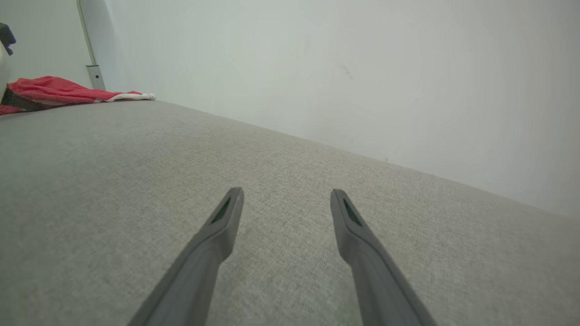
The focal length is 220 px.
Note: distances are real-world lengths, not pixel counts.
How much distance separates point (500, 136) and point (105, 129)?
63.5 centimetres

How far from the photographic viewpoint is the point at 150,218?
0.16 m

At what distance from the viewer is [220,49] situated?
0.60 metres

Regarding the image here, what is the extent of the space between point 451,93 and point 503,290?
35.1 centimetres

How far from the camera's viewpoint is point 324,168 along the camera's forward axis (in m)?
0.26

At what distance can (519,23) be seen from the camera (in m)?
0.30

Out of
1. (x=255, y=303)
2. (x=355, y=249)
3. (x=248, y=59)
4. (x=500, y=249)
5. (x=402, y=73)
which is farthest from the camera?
(x=248, y=59)

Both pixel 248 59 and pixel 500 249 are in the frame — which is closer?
pixel 500 249

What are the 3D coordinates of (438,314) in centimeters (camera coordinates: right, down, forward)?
(8.1, 8.0, 11.5)

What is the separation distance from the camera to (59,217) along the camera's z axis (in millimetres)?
157

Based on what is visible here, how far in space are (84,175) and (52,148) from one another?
0.339 feet

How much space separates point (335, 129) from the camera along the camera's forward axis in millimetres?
521

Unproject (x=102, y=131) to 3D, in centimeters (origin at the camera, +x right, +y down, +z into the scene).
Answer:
(-26.8, -4.8, 31.6)

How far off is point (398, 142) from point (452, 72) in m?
0.15

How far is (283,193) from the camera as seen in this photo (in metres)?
0.21

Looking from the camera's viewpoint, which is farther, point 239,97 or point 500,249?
point 239,97

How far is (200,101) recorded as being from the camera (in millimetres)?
746
